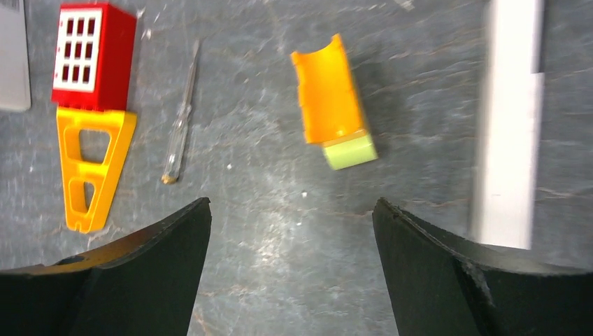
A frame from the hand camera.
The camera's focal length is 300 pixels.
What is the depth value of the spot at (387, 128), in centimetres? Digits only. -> 22.2
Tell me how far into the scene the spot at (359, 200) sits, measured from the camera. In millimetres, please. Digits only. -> 228
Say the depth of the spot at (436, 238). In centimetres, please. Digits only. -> 9.3
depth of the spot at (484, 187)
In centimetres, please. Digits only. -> 17.7
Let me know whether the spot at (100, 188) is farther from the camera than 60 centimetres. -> no
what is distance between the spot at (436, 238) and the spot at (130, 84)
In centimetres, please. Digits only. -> 31.5
